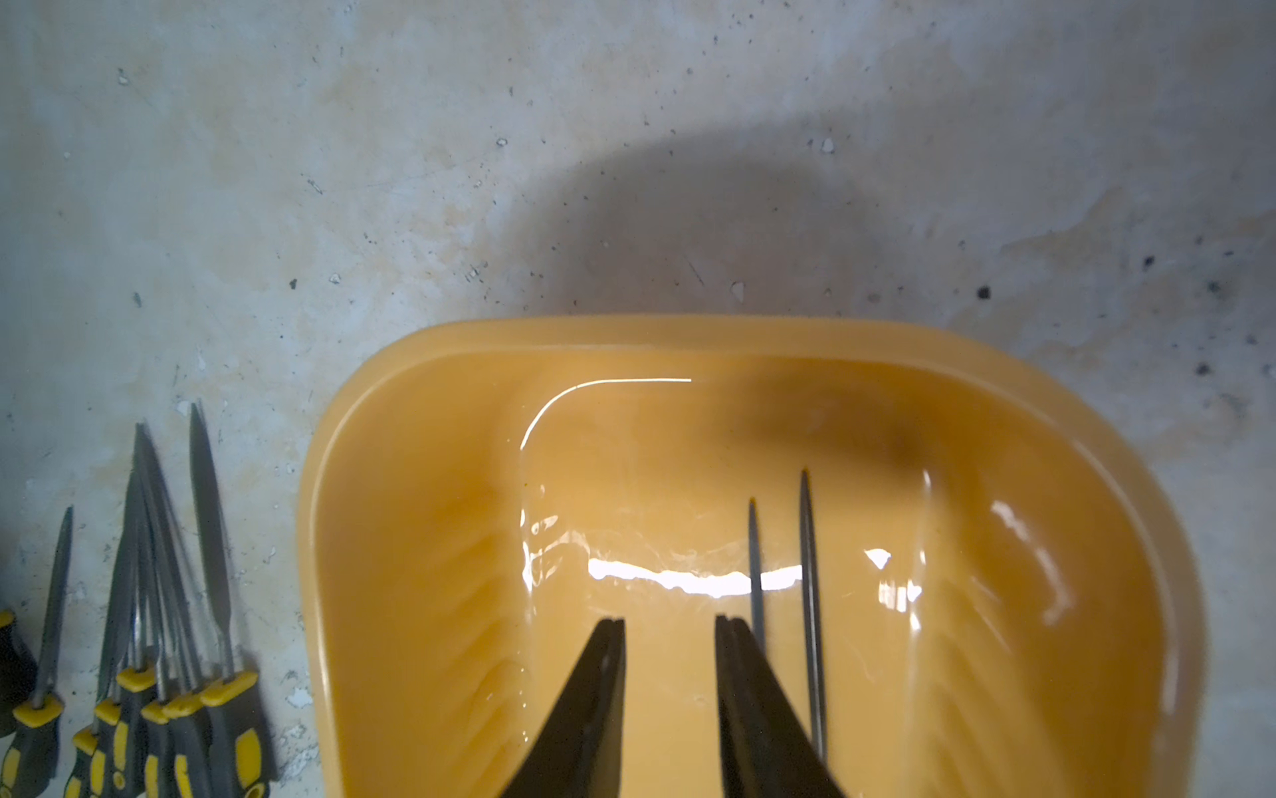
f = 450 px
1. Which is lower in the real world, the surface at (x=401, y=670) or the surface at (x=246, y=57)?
The surface at (x=246, y=57).
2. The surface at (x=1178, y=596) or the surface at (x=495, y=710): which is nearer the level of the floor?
The surface at (x=495, y=710).
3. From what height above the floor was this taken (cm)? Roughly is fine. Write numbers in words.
Fourteen centimetres.
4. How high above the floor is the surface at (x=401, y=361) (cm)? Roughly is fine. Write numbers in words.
Seven centimetres.
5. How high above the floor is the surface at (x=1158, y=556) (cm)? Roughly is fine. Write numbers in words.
Seven centimetres.
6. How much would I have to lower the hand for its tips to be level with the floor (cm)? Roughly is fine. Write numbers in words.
Six centimetres.
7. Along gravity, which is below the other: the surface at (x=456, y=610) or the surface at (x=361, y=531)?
The surface at (x=456, y=610).
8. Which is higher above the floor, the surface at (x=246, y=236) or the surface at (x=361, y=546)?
The surface at (x=361, y=546).
